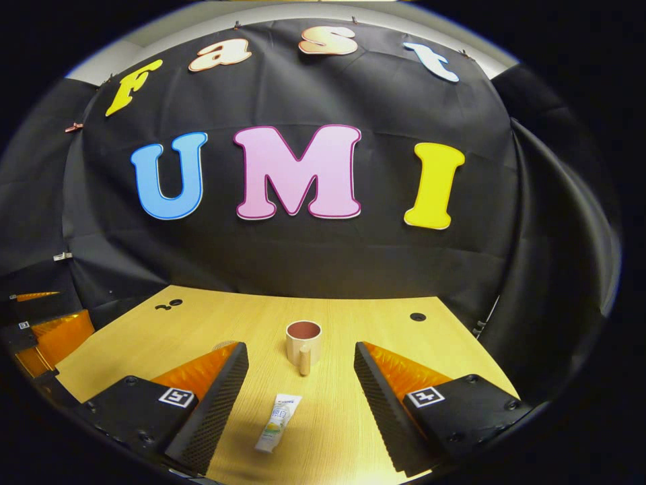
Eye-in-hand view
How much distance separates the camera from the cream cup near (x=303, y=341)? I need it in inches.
Roughly 15.2 in from the viewpoint.
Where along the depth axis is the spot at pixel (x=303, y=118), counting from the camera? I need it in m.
Close to 0.513 m.
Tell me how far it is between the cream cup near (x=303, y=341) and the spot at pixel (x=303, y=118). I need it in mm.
It comes to 631 mm.
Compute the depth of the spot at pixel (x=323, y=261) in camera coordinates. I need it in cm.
Depth: 68.2 cm.
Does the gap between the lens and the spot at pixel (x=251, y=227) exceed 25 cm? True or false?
true
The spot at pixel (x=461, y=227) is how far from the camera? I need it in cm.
It's roughly 63.1 cm from the lens.
